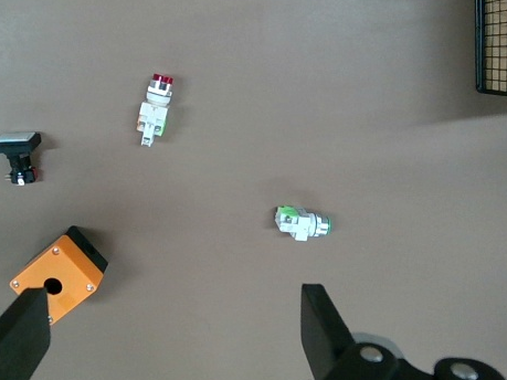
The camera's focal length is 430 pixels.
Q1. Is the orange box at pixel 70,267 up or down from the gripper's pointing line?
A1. down

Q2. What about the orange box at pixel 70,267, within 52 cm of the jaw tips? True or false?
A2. true

